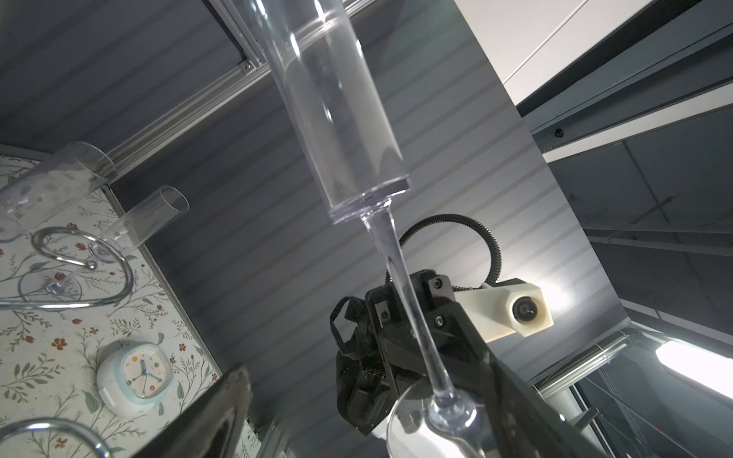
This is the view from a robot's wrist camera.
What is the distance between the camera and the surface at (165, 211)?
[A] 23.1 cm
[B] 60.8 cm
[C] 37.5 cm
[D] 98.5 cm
C
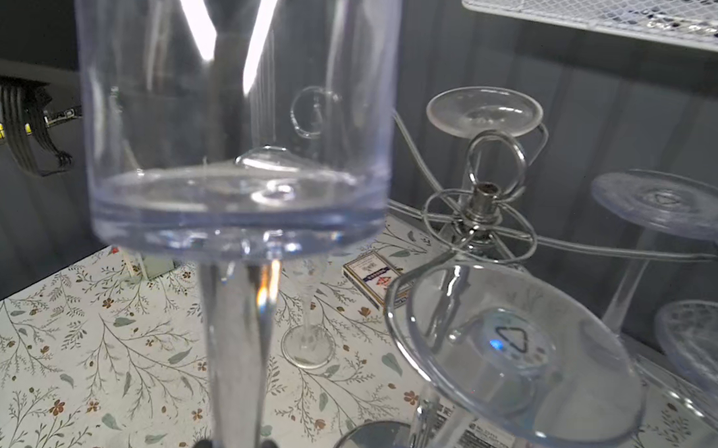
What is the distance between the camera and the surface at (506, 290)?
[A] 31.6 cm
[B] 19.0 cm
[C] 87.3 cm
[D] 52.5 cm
B
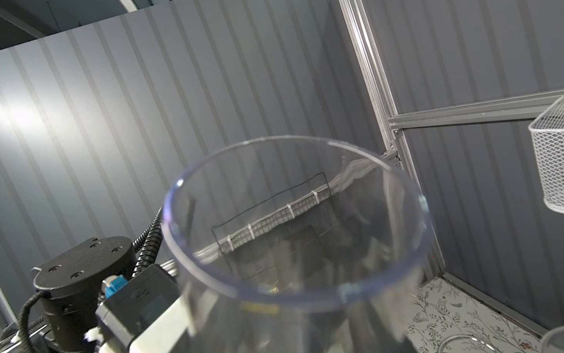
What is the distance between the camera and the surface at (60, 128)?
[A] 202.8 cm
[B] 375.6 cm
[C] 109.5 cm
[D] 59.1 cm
D
